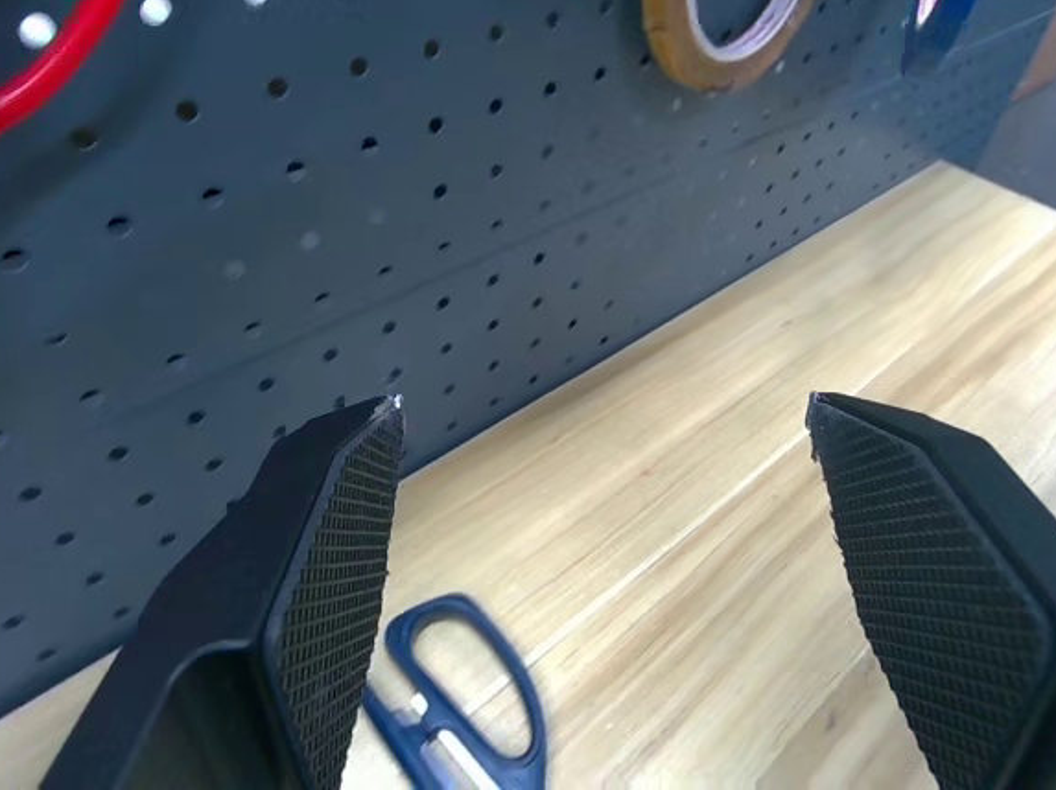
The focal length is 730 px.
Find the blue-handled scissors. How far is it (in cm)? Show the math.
Pixel: (410, 739)
Edges: (392, 750), (524, 666)
Span in pixels = √((524 - 392)² + (750 - 666)²) = 156 px
Real span ≈ 5.2 cm
Distance = focal length · real span / span in pixels = 730 · 5.2 / 156 = 24.3 cm
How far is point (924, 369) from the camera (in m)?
0.394
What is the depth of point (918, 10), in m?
0.350
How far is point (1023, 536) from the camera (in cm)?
6.7
